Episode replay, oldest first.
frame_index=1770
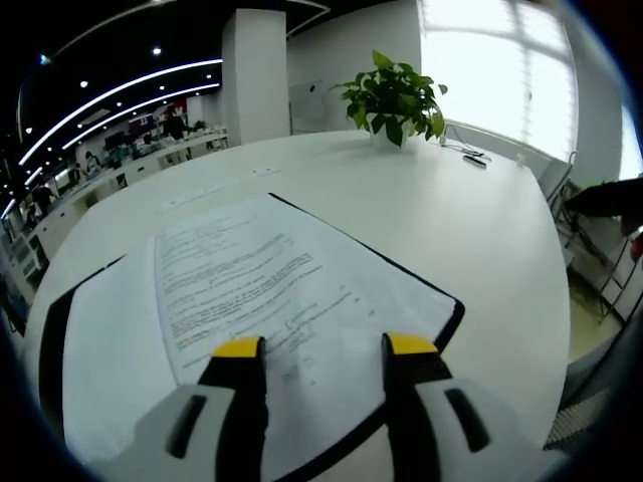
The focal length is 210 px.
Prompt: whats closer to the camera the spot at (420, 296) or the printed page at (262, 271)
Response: The spot at (420, 296) is nearer.

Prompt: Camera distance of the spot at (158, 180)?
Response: Close to 0.549m.

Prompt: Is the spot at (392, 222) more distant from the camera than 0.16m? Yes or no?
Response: yes

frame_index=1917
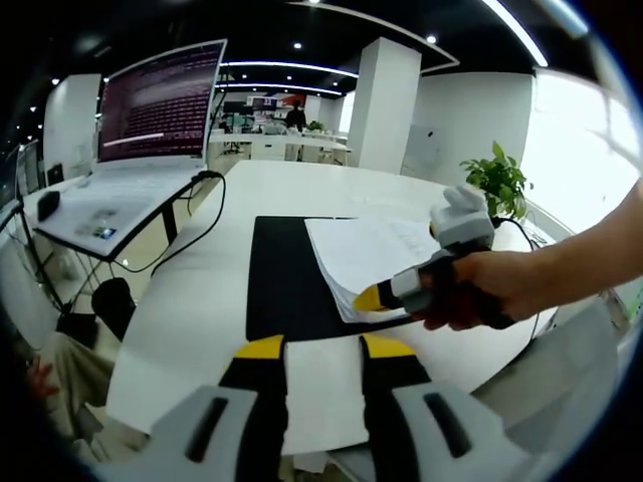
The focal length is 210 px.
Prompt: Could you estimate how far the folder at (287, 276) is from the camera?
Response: Depth: 0.313m.

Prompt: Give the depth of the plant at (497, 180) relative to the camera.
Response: Depth: 0.709m.

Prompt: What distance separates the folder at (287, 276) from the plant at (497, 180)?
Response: The distance is about 1.011m.

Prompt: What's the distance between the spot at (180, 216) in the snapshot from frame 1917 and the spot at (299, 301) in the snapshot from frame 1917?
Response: Around 2.267m, point to point.

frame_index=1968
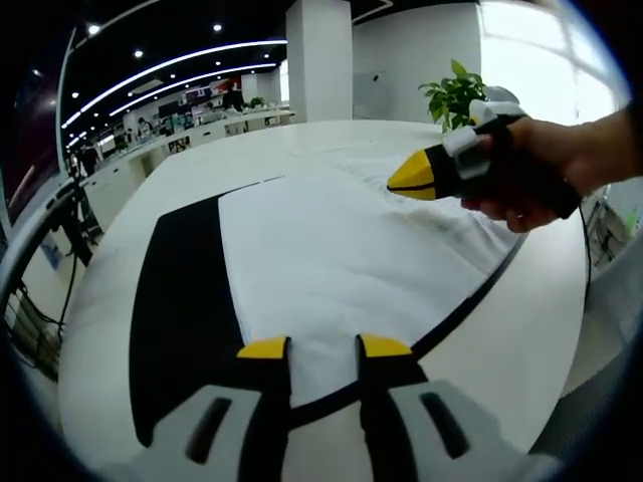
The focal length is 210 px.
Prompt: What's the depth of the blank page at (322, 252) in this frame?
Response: About 0.184m.

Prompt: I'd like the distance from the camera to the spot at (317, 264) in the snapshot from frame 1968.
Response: Looks like 0.173m.

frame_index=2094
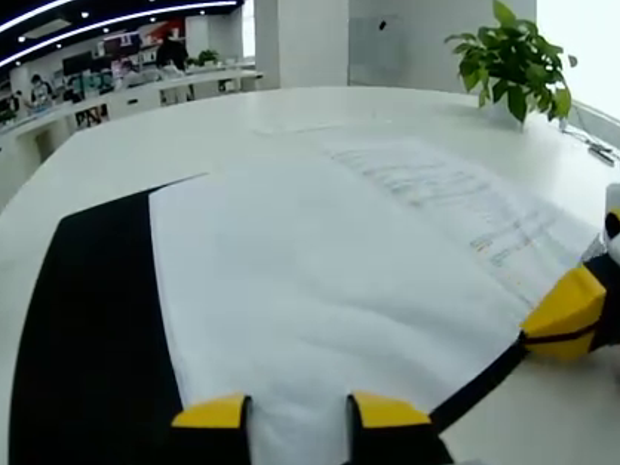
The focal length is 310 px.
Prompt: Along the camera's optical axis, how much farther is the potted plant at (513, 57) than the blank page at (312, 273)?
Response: About 0.426m further away.

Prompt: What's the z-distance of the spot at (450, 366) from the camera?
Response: Approximately 0.126m.

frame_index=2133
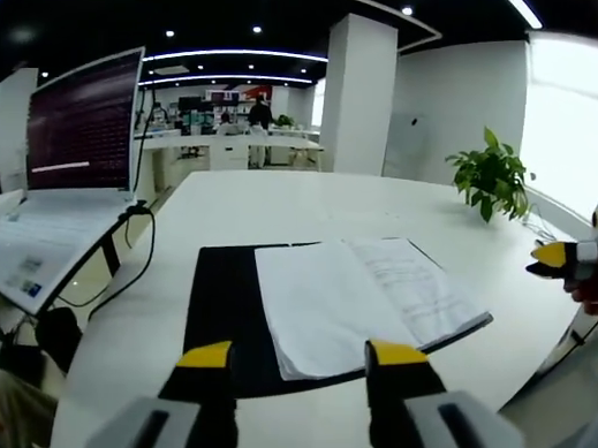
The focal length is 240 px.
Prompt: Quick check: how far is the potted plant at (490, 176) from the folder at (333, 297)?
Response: Roughly 0.843m.

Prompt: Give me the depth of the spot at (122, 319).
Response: Estimated at 0.264m.

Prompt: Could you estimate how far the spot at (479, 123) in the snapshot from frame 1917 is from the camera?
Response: I'd estimate 2.027m.

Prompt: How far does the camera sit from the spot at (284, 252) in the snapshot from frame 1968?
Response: I'd say 0.187m.

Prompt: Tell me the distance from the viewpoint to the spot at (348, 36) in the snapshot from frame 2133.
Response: The spot at (348, 36) in the snapshot from frame 2133 sits about 2.272m away.

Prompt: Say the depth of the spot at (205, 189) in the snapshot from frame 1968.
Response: Roughly 0.329m from the viewpoint.

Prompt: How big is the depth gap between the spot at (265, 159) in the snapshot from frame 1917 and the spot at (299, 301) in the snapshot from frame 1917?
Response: I'd say 1.972m.

